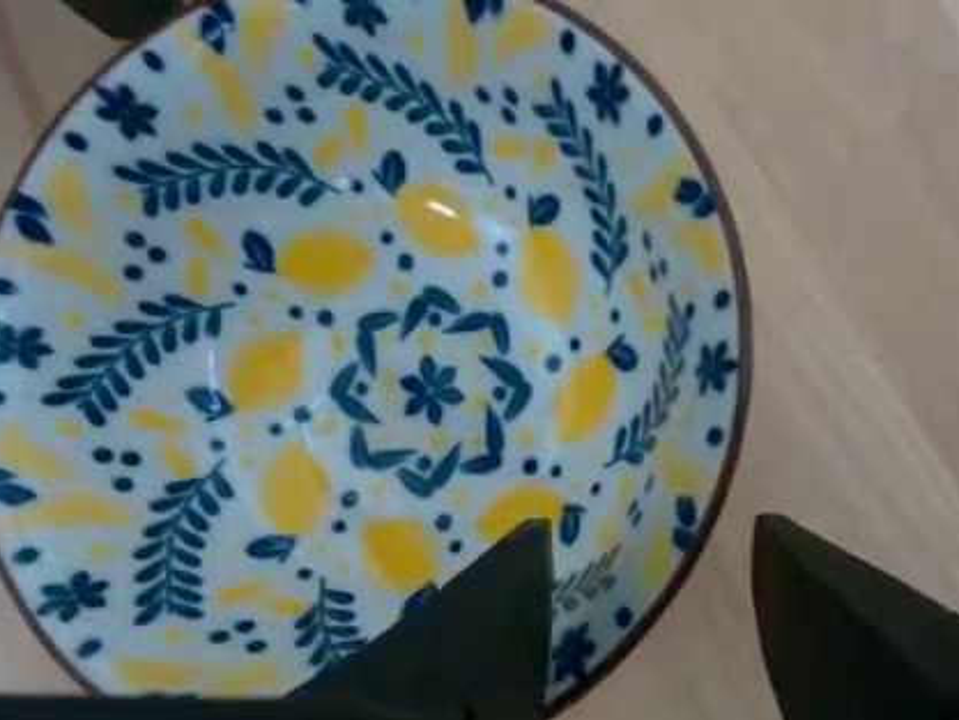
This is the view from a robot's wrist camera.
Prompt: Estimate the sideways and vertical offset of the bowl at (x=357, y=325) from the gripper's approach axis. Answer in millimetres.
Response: It's 54mm left and 21mm up in the gripper's frame.

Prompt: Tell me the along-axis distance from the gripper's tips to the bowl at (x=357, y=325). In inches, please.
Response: Around 1.9in forward.

